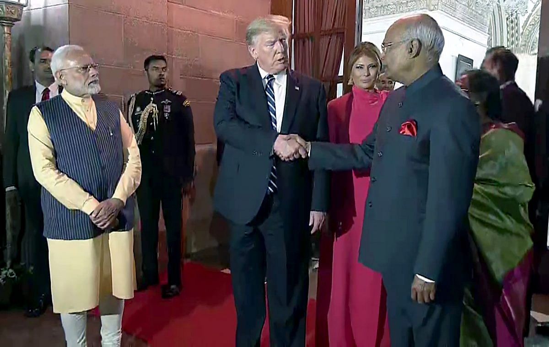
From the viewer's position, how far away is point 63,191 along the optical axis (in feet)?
6.10

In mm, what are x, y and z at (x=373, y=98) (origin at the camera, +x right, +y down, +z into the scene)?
(423, -321, 2125)

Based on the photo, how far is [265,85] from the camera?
1.95m

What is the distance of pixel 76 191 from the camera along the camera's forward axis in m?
1.88

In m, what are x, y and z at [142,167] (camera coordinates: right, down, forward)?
(-0.88, -0.04, 3.29)

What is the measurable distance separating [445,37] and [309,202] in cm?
131

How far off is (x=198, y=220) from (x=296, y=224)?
2.51 metres

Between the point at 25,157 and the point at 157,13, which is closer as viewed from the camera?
the point at 25,157

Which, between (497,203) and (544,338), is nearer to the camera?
(497,203)

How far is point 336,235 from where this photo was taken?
2.19 metres

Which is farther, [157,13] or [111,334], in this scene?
[157,13]

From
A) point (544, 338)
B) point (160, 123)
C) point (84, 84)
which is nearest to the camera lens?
point (84, 84)

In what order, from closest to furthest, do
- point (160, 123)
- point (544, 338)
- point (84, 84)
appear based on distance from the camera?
point (84, 84) → point (544, 338) → point (160, 123)

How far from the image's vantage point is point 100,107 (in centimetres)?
203

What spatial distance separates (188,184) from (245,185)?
5.31ft

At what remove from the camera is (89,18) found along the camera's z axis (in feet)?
10.3

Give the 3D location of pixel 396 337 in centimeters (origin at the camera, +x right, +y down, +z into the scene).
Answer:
(38, 51, 155)

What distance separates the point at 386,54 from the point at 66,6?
232cm

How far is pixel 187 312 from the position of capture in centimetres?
297

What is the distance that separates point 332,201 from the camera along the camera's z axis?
220 cm

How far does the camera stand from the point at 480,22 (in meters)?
2.68

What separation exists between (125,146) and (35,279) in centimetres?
132

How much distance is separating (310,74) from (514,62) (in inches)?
68.3
